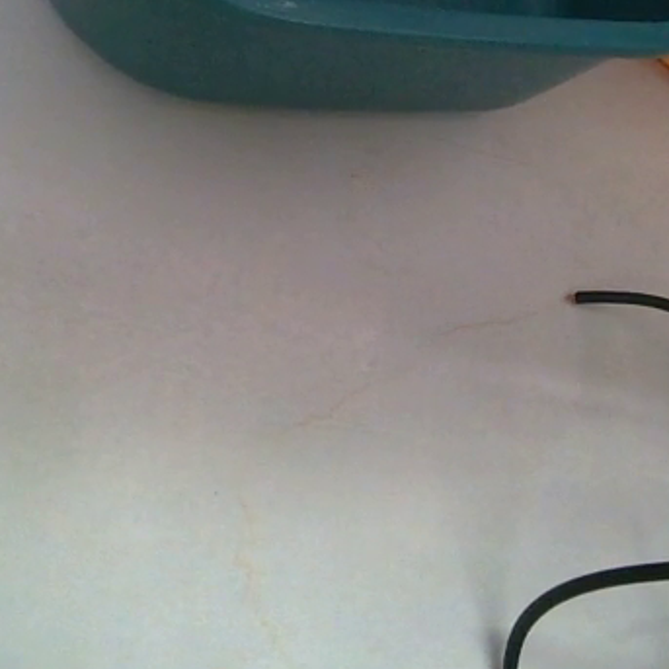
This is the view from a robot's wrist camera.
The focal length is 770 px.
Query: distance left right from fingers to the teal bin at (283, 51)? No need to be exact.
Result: Maybe 9 mm left.
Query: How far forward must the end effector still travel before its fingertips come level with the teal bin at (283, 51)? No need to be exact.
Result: Something like 65 mm.
